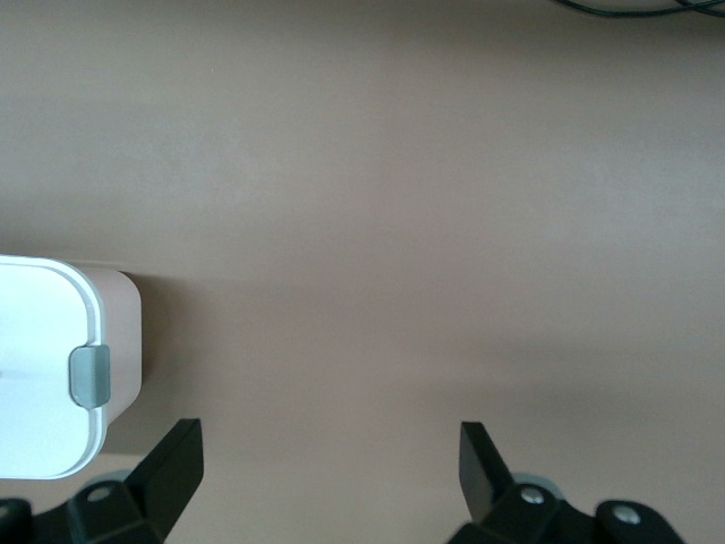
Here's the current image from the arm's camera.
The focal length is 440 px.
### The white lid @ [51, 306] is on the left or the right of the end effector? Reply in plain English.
Compared with the jaws, the white lid @ [51, 306] is off to the left.

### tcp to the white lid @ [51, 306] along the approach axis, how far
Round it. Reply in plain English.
Along where the gripper points, the separation between its tips and the white lid @ [51, 306] is 28 cm.

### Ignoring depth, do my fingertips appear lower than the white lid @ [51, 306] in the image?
Yes.

